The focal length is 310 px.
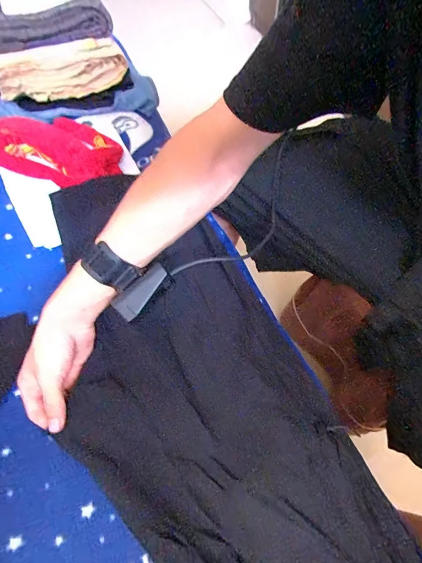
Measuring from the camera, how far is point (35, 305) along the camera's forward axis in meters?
0.48

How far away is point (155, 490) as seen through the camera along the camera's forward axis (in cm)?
33.3

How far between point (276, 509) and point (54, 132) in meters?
0.63

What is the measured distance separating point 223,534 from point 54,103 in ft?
2.35

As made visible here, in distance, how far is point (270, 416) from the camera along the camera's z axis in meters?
0.39

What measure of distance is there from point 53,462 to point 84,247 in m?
0.30

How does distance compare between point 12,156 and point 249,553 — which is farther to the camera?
point 12,156

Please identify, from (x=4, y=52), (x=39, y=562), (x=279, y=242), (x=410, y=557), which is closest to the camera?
(x=410, y=557)

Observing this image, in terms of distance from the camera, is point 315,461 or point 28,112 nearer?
point 315,461

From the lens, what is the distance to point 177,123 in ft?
2.76

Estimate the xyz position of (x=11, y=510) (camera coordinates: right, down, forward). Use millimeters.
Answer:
(-215, 252, 345)

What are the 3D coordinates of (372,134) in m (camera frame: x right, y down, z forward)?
(0.183, -0.164, 0.344)

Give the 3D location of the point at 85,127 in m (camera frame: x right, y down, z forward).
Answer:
(-0.213, -0.263, 0.574)

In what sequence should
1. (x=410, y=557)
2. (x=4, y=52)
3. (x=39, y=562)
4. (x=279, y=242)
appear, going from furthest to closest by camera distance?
(x=4, y=52) → (x=279, y=242) → (x=39, y=562) → (x=410, y=557)

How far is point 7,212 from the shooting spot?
52.6 cm

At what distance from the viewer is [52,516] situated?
341mm

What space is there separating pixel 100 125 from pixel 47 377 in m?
0.54

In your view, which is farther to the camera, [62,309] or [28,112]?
[28,112]

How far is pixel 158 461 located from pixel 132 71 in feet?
2.24

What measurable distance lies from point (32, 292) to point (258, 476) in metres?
0.41

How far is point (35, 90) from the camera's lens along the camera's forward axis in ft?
1.97

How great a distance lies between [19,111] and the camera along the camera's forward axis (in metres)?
0.61

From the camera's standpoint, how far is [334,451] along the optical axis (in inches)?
14.13
